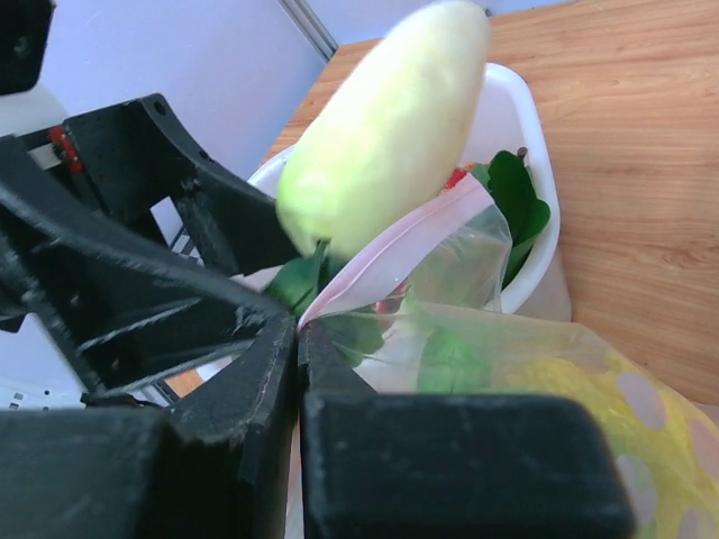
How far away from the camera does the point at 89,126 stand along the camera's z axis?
193mm

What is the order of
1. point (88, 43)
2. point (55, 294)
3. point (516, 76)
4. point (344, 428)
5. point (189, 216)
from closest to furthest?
1. point (344, 428)
2. point (55, 294)
3. point (189, 216)
4. point (516, 76)
5. point (88, 43)

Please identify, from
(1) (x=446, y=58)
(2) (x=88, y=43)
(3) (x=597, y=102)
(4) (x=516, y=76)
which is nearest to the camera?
(1) (x=446, y=58)

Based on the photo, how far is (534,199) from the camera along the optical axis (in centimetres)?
32.1

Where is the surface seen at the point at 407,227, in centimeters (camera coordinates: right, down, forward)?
(1.6, -1.5, 17.0)

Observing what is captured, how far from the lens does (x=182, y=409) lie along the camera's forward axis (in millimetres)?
77

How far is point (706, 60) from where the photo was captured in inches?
19.23

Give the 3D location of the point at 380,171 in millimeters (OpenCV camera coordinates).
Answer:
(7, -35, 175)

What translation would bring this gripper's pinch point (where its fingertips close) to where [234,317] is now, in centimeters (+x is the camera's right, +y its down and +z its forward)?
(-2.5, 0.0, 1.7)

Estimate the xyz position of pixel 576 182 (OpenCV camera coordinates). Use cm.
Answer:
(21.4, -8.6, 49.6)

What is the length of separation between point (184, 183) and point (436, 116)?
122 millimetres

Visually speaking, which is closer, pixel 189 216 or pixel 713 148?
pixel 189 216

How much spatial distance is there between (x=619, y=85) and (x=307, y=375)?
55.9 cm

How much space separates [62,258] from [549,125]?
0.53 metres

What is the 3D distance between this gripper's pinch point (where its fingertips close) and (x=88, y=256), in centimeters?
8.0

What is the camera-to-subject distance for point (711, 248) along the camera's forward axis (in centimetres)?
39.7

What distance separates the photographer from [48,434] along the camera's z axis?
3.1cm

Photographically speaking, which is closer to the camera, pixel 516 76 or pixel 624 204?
pixel 516 76

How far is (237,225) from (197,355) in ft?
0.27

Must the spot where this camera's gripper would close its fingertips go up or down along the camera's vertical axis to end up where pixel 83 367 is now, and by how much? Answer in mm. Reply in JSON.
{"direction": "down", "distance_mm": 18}

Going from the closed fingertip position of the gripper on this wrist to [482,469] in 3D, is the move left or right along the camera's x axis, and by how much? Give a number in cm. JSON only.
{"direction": "right", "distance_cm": 2.7}

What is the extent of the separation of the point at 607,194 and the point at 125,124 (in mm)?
426

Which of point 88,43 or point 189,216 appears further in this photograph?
point 88,43

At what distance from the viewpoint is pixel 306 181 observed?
17.8cm

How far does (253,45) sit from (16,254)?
0.86m

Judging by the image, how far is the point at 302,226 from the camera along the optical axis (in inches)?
7.20

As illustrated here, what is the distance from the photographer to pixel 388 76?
0.620ft
